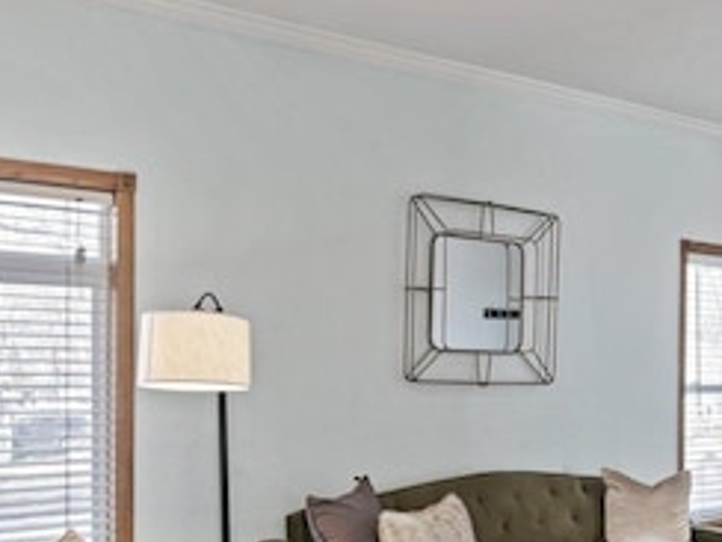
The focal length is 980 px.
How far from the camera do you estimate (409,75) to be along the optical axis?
461cm

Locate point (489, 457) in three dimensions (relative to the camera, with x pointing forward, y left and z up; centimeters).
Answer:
(459, -62, -90)

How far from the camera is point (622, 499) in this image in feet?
14.9

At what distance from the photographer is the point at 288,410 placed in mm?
4075

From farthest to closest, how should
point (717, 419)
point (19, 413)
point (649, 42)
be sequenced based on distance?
point (717, 419), point (649, 42), point (19, 413)

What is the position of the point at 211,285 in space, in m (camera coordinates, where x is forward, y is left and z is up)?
(3.98, 0.58, -0.08)

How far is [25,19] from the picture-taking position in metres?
3.78

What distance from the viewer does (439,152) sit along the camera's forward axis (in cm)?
465

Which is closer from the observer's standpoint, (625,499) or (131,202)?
(131,202)

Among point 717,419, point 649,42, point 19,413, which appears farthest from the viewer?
point 717,419

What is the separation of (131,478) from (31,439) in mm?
375

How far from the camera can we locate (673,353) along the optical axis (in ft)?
17.4

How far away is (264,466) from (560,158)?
2.22 meters

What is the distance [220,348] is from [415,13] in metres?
1.61

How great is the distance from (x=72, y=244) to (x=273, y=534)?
136 centimetres

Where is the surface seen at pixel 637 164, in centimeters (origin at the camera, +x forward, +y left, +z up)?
(530, -150, 56)

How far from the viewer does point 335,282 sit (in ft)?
14.0

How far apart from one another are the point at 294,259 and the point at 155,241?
0.59 m

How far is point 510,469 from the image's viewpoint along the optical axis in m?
4.64

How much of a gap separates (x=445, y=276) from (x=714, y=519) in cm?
222

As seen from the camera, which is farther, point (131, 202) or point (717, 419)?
point (717, 419)

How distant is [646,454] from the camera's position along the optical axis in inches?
202
